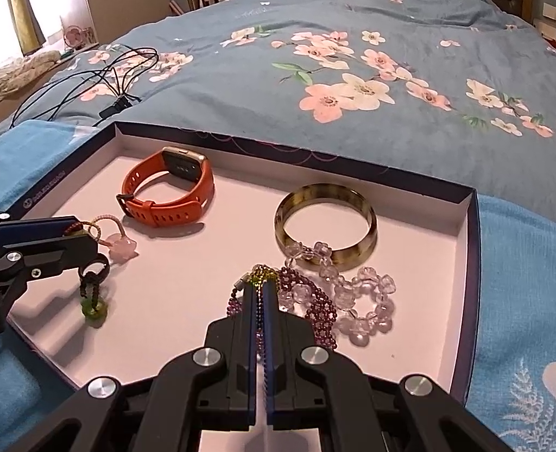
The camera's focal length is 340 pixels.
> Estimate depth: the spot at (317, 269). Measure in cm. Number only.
17.0
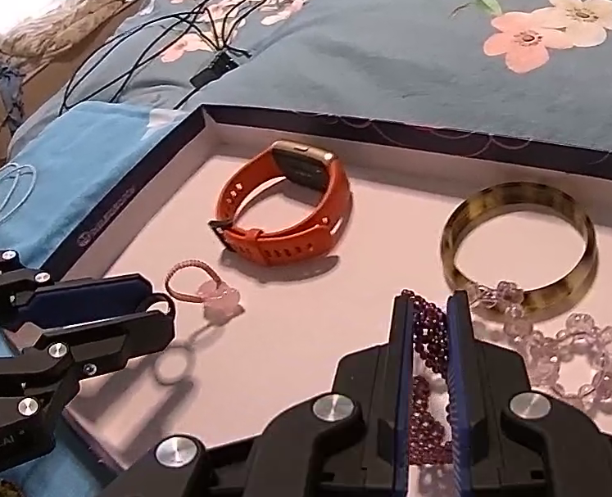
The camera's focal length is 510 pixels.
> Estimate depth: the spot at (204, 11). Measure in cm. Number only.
87.7
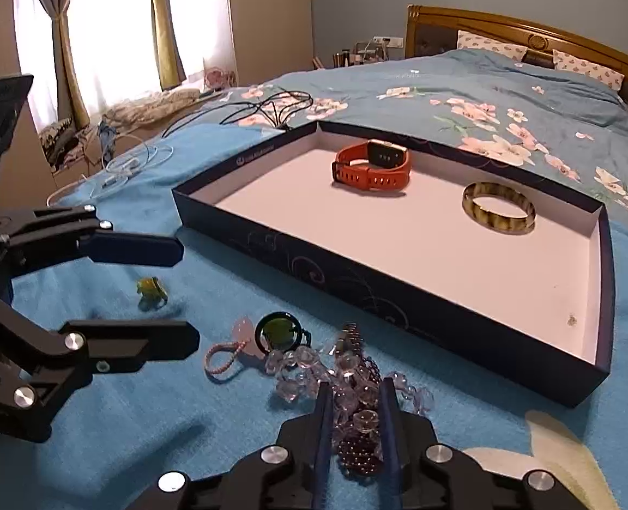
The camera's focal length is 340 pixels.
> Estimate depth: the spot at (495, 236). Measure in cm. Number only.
21.1
